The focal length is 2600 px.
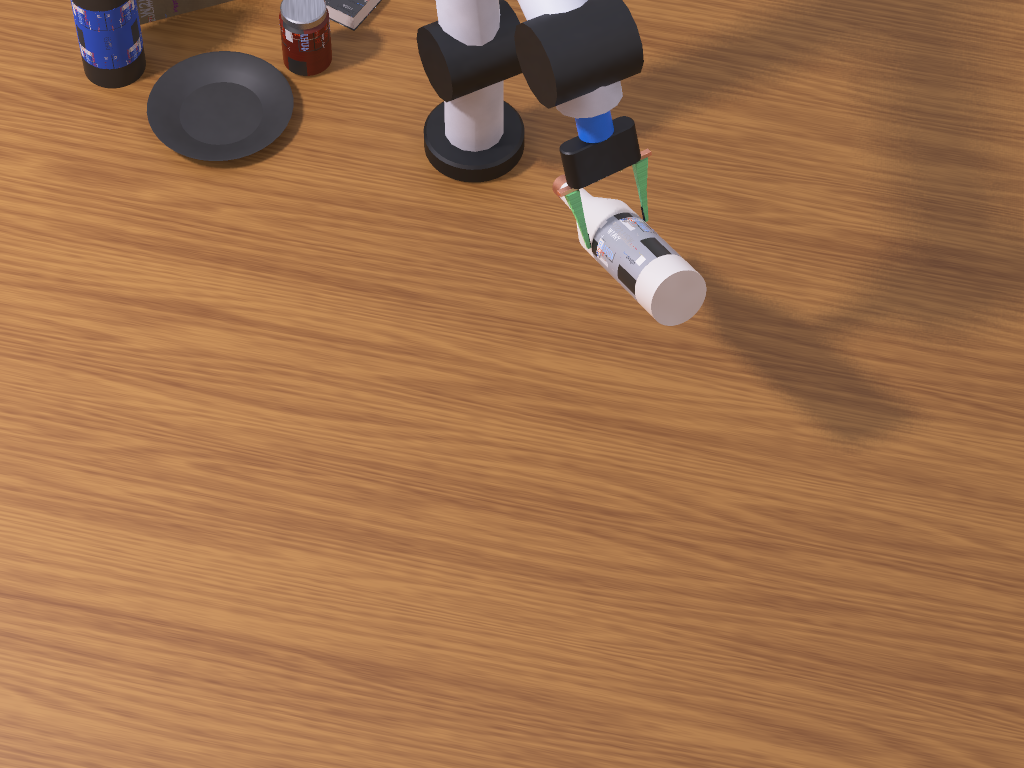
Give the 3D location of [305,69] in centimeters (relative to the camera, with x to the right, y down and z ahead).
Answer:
(-29.1, -44.3, 365.8)

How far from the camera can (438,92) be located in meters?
3.461

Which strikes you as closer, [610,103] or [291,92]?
[610,103]

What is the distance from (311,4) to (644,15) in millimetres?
490

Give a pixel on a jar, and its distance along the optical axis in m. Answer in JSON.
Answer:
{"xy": [305, 36], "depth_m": 3.604}

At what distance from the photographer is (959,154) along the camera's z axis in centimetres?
359.8

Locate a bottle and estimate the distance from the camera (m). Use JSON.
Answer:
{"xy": [639, 259], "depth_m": 3.121}

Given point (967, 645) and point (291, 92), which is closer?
point (967, 645)

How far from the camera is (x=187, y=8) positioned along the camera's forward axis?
374.0 centimetres

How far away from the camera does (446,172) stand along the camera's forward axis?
3.559m

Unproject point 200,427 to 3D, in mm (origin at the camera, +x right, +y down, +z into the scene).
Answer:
(-398, 56, 3326)

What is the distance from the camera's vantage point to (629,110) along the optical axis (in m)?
3.642

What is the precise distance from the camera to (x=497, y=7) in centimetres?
338.2

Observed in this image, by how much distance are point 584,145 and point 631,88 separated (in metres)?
0.585

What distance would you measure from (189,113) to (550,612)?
0.943 metres

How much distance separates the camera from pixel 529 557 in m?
3.215

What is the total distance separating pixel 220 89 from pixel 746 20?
2.495 feet

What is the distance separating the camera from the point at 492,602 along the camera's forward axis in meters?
3.177

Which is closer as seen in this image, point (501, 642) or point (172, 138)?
point (501, 642)
